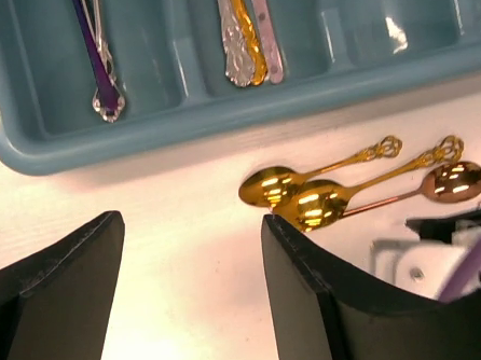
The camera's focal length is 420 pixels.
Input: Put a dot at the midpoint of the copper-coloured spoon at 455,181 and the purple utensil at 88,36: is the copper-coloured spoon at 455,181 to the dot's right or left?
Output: right
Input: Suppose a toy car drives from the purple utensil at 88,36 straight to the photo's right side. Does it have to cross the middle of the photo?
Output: yes
